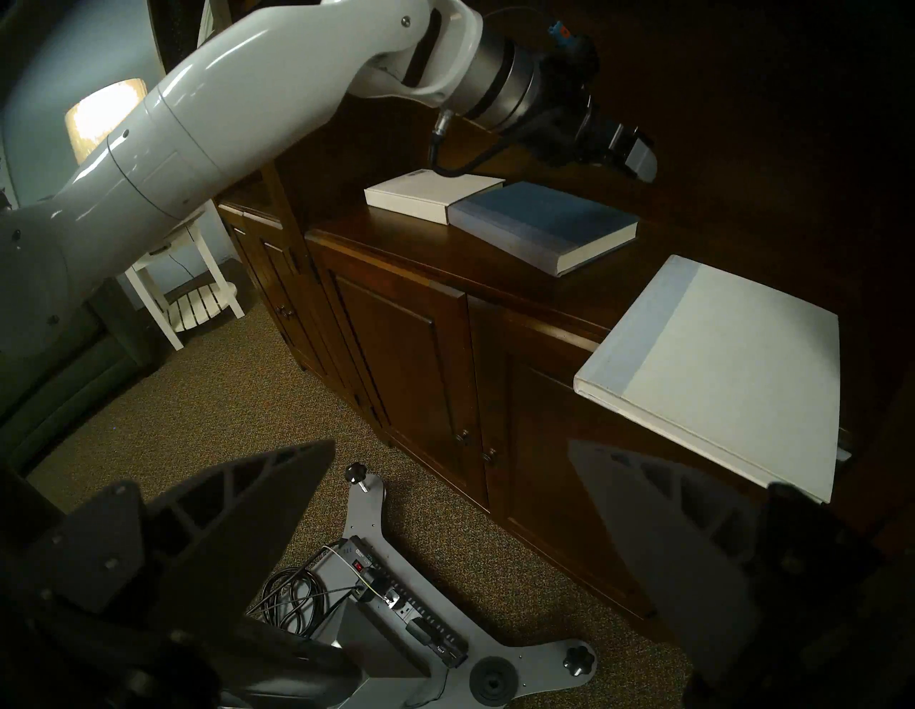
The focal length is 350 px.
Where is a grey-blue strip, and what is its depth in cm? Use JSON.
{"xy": [630, 341], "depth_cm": 28.9}
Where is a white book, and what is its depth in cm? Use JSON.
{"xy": [722, 363], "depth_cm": 25.6}
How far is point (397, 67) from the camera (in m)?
0.214
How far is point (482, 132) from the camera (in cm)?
60.4
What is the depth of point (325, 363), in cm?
110.3
